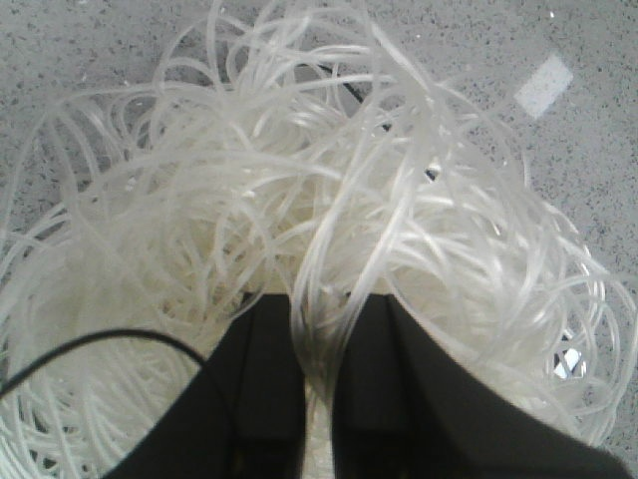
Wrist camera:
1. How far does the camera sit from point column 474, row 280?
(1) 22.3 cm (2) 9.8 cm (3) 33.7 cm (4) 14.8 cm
(4) 14.8 cm
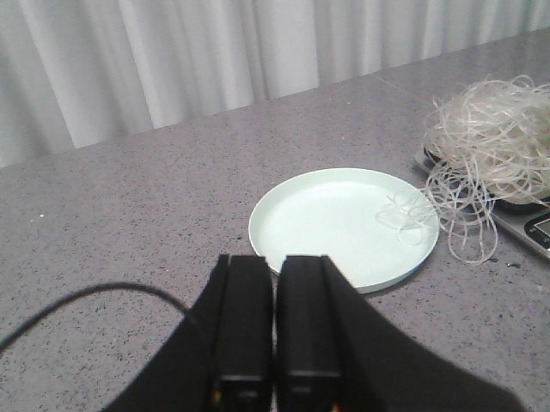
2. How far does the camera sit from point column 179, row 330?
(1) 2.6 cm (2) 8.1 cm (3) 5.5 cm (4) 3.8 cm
(2) 8.1 cm
